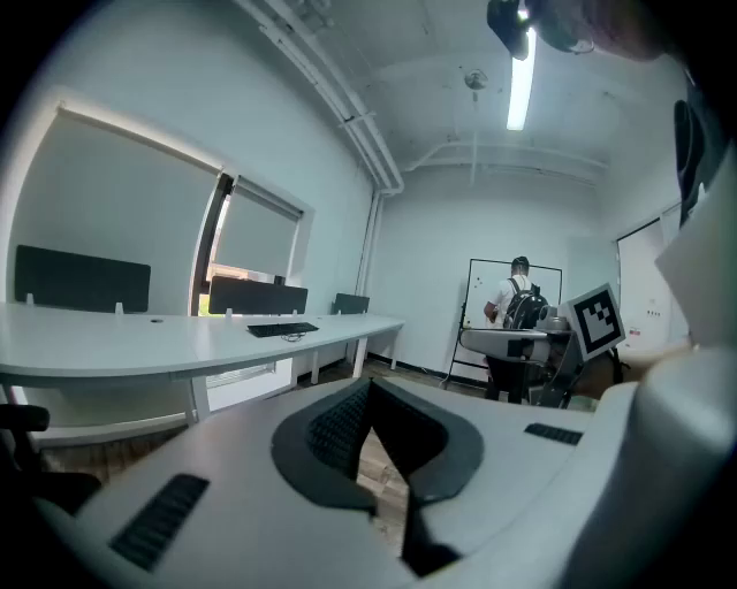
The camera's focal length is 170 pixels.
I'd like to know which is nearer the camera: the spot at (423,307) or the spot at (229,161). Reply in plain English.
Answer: Comparing the spot at (423,307) and the spot at (229,161), the smaller distance from the camera belongs to the spot at (229,161).
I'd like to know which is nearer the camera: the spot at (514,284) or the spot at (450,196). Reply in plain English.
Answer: Comparing the spot at (514,284) and the spot at (450,196), the smaller distance from the camera belongs to the spot at (514,284).
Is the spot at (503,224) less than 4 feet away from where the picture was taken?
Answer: no
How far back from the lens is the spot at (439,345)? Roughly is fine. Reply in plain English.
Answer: The spot at (439,345) has a depth from the camera of 8 feet.
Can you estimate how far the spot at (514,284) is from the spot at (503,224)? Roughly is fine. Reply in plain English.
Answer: The estimated distance from the spot at (514,284) to the spot at (503,224) is 4 feet.
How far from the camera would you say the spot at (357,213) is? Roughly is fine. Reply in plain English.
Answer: In this image, the depth of the spot at (357,213) is roughly 7 feet.
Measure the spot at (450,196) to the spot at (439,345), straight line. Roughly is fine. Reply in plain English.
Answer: Straight-line distance, the spot at (450,196) to the spot at (439,345): 7 feet.
